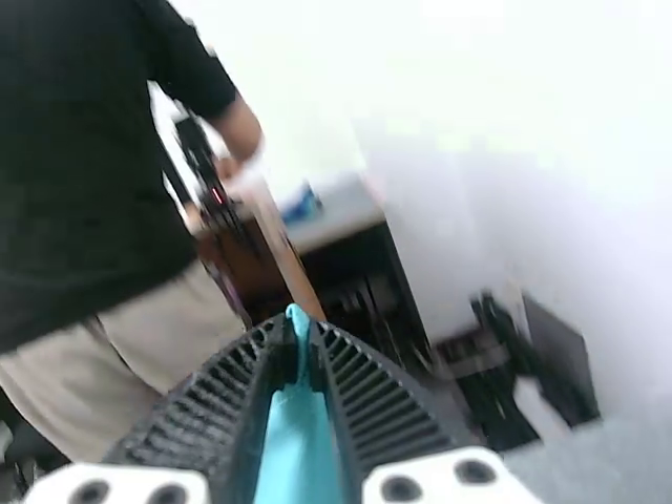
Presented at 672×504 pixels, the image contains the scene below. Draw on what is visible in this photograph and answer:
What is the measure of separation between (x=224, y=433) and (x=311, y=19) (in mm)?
1195

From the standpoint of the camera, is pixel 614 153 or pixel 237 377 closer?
pixel 237 377

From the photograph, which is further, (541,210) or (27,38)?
(541,210)

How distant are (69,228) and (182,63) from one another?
27.6 cm

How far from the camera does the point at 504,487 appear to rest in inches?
3.01

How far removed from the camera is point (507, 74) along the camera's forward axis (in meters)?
0.716

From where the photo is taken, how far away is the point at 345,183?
1.389m

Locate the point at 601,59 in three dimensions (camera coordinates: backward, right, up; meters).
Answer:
(-0.540, 0.306, 0.210)

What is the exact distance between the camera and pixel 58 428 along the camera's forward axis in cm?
66.5

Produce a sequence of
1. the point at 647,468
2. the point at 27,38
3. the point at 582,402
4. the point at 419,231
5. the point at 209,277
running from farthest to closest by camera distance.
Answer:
1. the point at 419,231
2. the point at 582,402
3. the point at 209,277
4. the point at 27,38
5. the point at 647,468

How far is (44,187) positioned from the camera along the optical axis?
58.0 cm

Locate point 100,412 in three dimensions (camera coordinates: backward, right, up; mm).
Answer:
(-673, -323, -234)

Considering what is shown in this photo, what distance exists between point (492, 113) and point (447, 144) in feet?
0.715

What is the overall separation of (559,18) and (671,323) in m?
0.422

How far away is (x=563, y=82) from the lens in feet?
2.019

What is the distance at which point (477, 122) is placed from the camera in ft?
2.858

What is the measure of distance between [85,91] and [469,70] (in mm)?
590

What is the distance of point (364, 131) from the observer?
1288mm

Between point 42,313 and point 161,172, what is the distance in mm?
243

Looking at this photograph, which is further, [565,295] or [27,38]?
[565,295]

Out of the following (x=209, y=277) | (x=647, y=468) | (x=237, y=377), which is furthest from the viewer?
(x=209, y=277)

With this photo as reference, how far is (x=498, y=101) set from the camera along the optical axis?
774mm

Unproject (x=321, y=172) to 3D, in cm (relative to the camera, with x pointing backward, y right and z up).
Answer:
(-133.2, -2.4, 20.4)
